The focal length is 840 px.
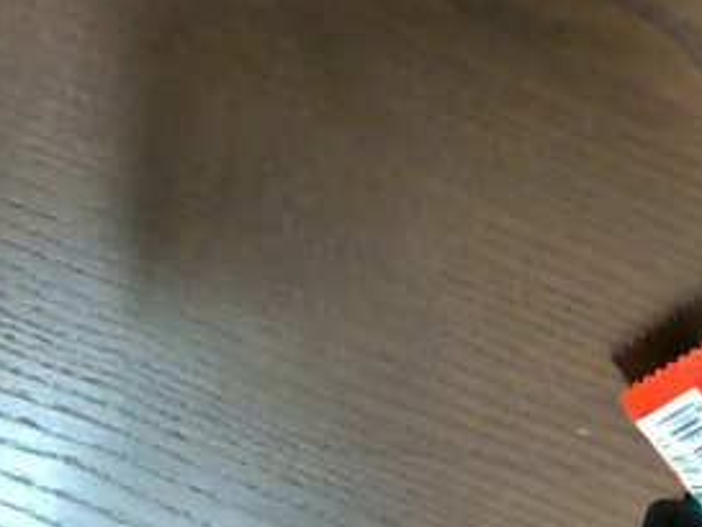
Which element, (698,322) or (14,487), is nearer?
(14,487)

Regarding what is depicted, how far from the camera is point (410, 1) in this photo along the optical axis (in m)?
0.193

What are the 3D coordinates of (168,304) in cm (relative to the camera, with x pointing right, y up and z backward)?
(-4.3, -1.0, -19.3)

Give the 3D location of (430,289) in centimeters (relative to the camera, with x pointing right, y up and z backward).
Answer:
(1.8, -0.6, -20.2)

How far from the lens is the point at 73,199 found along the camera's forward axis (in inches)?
7.35

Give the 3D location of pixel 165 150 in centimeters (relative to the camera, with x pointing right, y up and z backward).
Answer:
(-4.3, 2.6, -18.8)

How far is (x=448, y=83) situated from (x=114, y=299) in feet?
0.304

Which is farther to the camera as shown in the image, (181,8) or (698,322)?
(698,322)

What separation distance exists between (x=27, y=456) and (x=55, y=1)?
106mm

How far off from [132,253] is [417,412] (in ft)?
0.257

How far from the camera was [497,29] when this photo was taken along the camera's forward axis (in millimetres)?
197

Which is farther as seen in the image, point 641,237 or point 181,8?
point 641,237

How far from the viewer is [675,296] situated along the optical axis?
0.693 ft

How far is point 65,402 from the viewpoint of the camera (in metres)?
0.192

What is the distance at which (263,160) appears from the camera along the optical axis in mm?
192

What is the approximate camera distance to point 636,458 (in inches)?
8.47

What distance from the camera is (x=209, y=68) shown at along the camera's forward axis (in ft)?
0.616

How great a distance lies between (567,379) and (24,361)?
13.0 cm

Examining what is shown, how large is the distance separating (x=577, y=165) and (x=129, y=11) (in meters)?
0.110

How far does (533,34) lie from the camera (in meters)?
0.198

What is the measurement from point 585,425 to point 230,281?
0.309 feet
